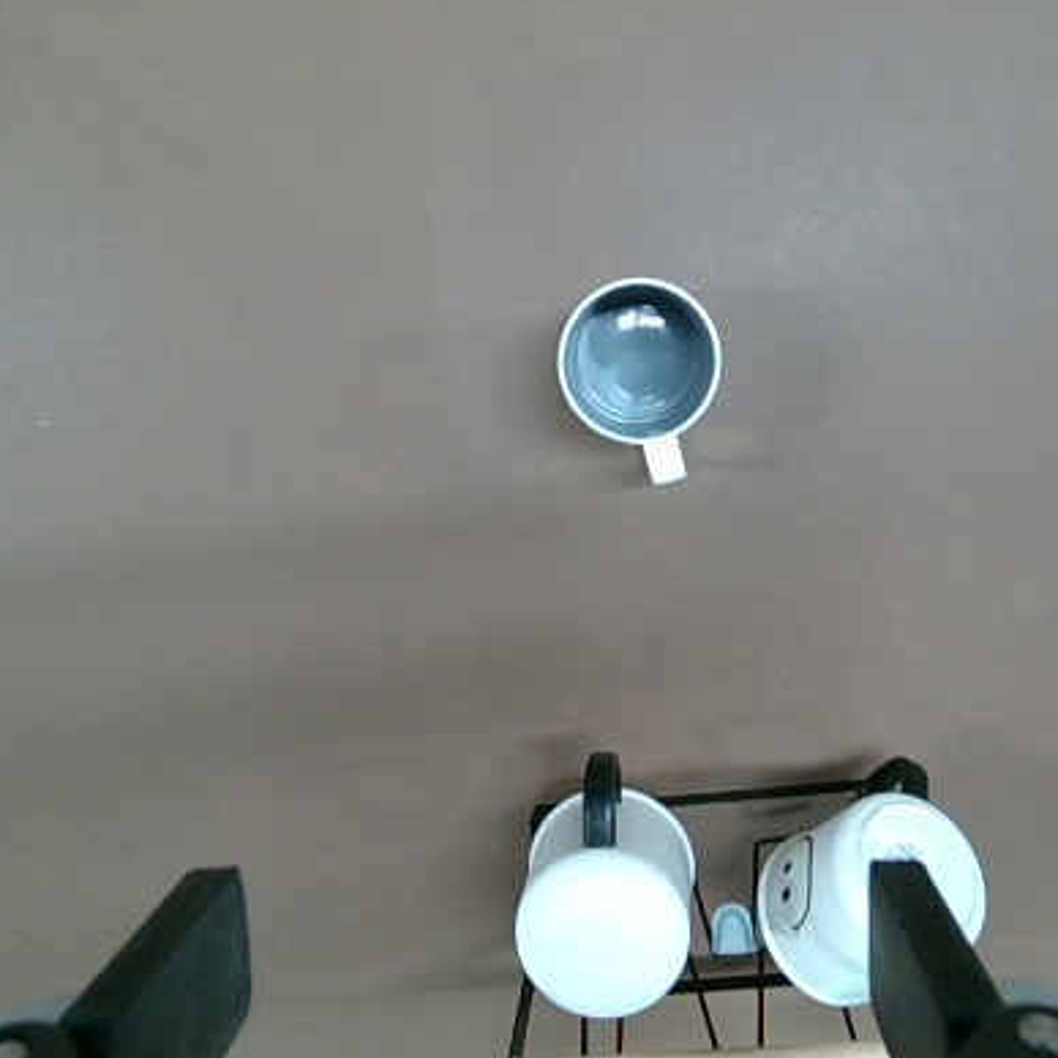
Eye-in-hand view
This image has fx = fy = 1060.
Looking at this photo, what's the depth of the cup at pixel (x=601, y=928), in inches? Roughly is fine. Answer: 20
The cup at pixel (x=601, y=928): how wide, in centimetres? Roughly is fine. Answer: 8
